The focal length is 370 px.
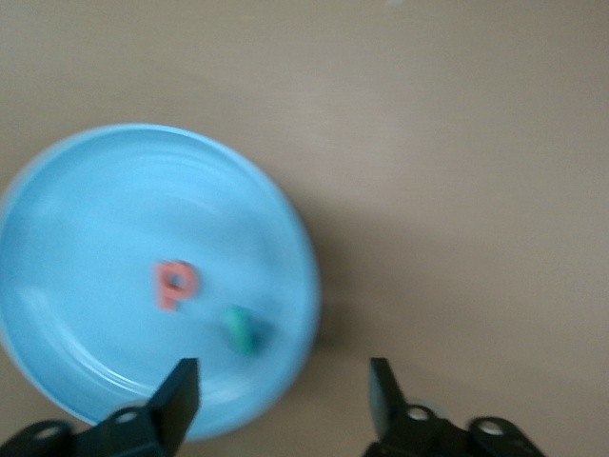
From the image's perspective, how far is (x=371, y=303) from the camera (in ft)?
0.81

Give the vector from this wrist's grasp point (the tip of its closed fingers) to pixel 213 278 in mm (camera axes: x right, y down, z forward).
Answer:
(-51, -32, 78)

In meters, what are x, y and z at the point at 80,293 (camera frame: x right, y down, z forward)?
(-0.152, 0.041, 0.245)

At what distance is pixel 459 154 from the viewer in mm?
232

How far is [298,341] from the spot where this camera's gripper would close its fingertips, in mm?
62

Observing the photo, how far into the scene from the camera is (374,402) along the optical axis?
0.14 m

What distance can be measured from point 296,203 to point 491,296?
0.14 m

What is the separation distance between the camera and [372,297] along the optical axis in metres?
0.25

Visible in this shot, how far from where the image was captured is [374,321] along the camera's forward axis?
0.25 meters

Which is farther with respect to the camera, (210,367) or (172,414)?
(210,367)

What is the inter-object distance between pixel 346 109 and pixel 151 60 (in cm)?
12.5

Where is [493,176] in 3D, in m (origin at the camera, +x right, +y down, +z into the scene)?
(0.119, -0.036, 0.234)

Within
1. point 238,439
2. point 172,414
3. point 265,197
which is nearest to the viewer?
point 172,414

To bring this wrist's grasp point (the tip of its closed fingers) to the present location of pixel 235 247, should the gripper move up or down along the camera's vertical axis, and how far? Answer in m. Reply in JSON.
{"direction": "up", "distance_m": 0.053}

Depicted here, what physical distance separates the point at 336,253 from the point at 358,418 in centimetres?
12.0

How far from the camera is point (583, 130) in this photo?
22.8 cm

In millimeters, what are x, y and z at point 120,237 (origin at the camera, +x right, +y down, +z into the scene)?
(-122, 3, 240)

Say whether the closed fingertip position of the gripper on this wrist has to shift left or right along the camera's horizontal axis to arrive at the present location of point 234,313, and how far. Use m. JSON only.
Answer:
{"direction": "left", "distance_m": 0.038}

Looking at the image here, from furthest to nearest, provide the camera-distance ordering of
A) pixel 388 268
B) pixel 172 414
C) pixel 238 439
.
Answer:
1. pixel 238 439
2. pixel 388 268
3. pixel 172 414

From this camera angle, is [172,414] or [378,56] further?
[378,56]

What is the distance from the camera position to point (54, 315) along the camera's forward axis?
0.24 metres

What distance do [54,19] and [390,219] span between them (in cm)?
24.3

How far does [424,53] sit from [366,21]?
0.132 feet

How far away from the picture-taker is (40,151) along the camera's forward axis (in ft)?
0.78

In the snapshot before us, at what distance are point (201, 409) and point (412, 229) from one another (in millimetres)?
183

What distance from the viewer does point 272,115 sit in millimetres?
231

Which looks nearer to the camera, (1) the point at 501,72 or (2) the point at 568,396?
(1) the point at 501,72
